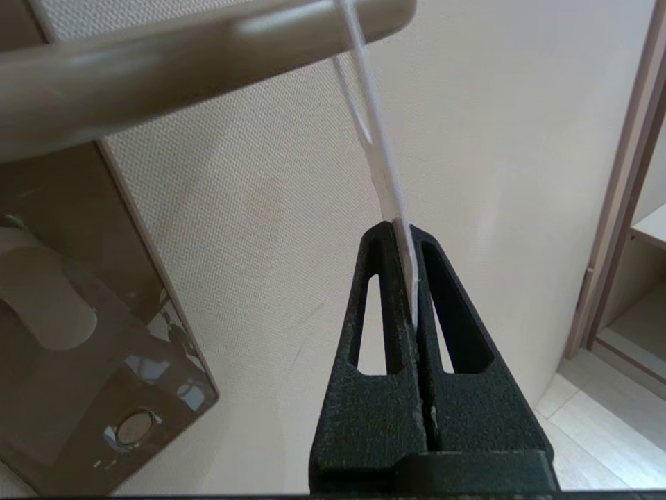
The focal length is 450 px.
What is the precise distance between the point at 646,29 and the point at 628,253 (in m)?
0.485

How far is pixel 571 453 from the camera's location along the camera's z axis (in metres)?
0.987

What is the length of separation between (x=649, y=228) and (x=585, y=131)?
419mm

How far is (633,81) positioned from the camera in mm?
737

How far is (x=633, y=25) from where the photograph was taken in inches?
24.98

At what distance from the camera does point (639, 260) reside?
1.029 metres

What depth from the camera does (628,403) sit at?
104.3 cm

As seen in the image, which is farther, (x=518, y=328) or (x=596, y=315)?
(x=596, y=315)

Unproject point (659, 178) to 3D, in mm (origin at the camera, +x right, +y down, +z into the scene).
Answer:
(660, -146, 880)

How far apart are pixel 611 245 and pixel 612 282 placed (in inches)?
4.49

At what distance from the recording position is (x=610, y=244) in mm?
940

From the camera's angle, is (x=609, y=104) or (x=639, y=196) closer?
(x=609, y=104)

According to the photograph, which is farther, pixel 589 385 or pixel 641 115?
pixel 589 385

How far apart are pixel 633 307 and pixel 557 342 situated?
31.1 centimetres

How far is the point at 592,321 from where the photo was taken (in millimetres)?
1079

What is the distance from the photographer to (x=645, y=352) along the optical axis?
3.469ft

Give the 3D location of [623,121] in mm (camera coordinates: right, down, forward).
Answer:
(512, -227, 772)

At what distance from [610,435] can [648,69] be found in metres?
0.786

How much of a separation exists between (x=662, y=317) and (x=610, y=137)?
646 mm

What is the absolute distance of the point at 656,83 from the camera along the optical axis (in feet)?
2.433

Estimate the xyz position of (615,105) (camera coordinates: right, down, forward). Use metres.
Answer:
(0.452, -0.231, 0.703)
